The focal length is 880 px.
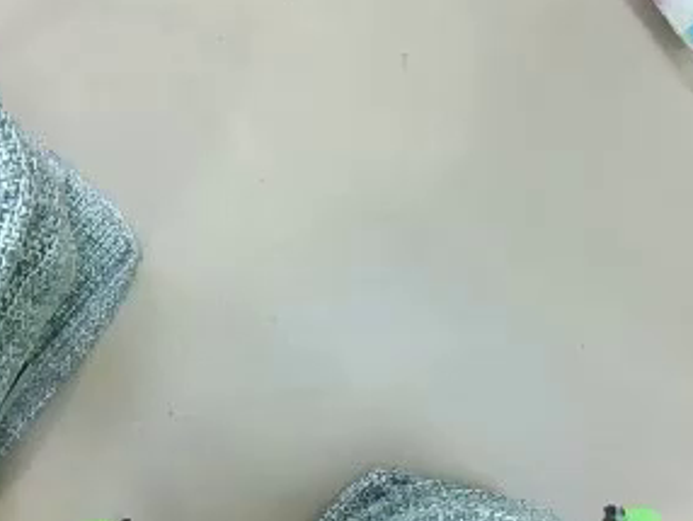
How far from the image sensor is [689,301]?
289 mm

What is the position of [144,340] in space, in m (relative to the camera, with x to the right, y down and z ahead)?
(-0.062, 0.024, 0.261)

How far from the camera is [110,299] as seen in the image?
0.843 ft

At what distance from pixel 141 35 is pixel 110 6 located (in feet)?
0.05

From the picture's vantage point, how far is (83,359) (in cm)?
25.6

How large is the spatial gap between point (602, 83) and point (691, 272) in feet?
0.24

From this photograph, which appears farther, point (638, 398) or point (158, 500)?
point (638, 398)

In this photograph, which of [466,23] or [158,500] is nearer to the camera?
[158,500]

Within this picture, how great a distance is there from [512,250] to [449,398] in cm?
5.3

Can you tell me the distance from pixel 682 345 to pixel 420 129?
0.383 ft

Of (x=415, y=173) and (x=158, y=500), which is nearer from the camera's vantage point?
(x=158, y=500)

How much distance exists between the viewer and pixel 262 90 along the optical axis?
28.1 centimetres

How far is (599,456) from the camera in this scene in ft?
0.90

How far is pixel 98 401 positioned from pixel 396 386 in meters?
0.09

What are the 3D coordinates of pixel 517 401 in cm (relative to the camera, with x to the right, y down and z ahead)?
(5.5, 4.5, 27.4)

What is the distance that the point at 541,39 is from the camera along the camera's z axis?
29.9 centimetres

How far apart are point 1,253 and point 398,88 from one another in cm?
16.7

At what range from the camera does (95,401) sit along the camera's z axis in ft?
0.84

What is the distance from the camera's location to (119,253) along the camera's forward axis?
259mm

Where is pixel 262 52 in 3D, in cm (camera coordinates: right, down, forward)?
(-2.8, -6.9, 28.4)

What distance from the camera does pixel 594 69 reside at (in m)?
0.30
